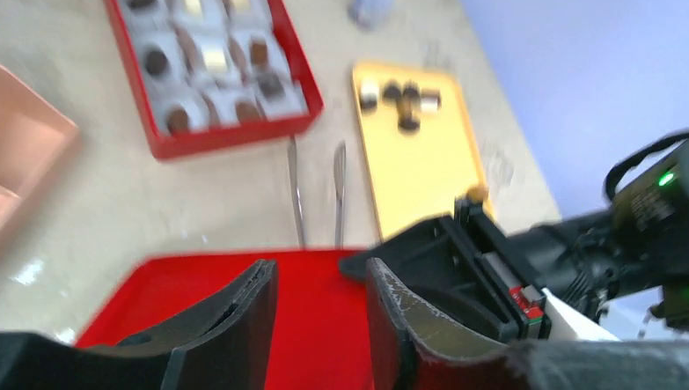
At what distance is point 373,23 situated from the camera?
0.621 metres

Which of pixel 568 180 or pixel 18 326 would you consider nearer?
pixel 18 326

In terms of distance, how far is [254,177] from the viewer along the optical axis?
46.6 cm

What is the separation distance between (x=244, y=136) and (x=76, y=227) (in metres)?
0.192

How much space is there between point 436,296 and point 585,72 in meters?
0.615

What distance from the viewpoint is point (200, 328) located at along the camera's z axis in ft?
0.255

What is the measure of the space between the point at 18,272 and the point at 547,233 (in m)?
0.437

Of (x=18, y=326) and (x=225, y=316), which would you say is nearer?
(x=225, y=316)

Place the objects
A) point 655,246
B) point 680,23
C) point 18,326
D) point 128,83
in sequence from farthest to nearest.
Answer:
point 680,23 → point 128,83 → point 18,326 → point 655,246

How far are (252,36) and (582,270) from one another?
0.470 meters

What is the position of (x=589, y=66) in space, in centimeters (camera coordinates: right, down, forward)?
(41.3, -21.7, 64.2)

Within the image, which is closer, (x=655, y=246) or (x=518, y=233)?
(x=655, y=246)

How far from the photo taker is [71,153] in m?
0.374

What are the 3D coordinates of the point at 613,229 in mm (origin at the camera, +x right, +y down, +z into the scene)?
(158, 20, 220)

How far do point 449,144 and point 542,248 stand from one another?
426 mm

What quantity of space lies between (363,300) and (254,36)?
16.16 inches

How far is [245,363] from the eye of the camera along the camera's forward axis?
0.334ft

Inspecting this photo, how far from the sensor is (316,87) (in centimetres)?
47.3

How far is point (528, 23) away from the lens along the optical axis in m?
0.706

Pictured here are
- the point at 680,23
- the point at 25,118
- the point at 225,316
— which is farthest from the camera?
the point at 680,23

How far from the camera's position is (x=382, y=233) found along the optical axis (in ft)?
1.704

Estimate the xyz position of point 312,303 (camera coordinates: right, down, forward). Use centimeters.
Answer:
(-2.1, 7.2, 25.0)

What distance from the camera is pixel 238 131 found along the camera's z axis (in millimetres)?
419
